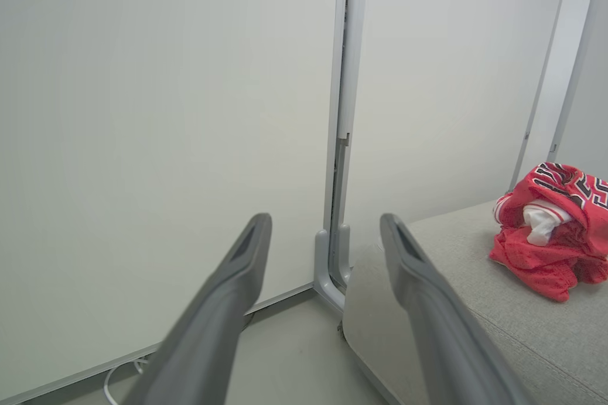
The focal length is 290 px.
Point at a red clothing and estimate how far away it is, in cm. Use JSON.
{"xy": [601, 206], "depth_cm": 34.7}
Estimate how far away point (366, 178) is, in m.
0.834
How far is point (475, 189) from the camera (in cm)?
124.4
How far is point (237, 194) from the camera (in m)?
0.615
